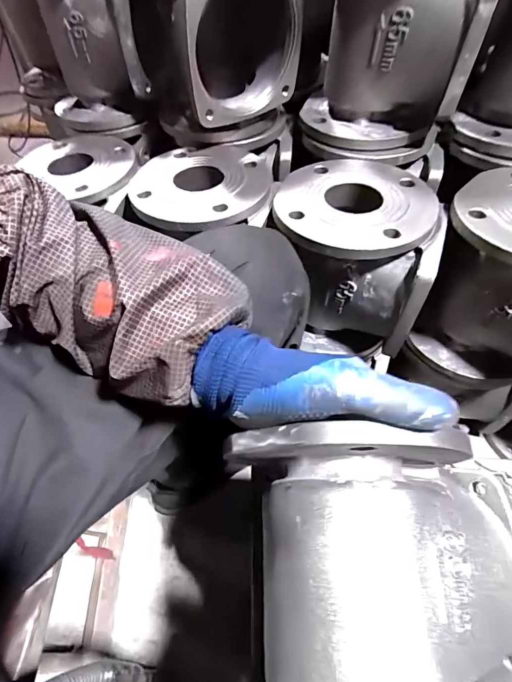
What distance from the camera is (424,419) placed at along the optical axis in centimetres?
22.2

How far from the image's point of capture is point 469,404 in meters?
0.63

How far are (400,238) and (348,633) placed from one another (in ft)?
1.15

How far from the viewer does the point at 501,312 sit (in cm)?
46.7

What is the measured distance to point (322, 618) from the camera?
22.2cm

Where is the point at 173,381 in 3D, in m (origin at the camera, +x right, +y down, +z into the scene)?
(-0.053, 0.027, 0.233)

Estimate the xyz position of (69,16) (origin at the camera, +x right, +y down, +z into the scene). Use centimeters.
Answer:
(-24.2, -41.0, 49.0)

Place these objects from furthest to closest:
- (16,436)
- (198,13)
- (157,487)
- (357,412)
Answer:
(157,487)
(198,13)
(16,436)
(357,412)

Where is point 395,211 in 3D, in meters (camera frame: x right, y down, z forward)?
(0.145, -0.136, 0.441)

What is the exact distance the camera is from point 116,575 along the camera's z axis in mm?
527

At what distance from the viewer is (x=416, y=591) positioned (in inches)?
9.01

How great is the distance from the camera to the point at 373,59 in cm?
48.2

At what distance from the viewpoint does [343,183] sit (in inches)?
19.05

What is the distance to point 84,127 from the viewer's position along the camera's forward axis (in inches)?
23.15

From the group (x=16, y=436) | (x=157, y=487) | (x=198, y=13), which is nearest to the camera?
(x=16, y=436)

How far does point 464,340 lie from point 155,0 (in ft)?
1.94

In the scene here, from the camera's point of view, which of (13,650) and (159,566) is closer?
(13,650)

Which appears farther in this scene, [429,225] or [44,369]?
[429,225]

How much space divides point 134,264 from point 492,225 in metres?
0.37

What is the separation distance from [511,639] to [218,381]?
0.27 meters

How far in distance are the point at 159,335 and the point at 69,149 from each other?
1.521ft

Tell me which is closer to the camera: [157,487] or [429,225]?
[429,225]

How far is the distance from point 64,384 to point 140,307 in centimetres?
10.9
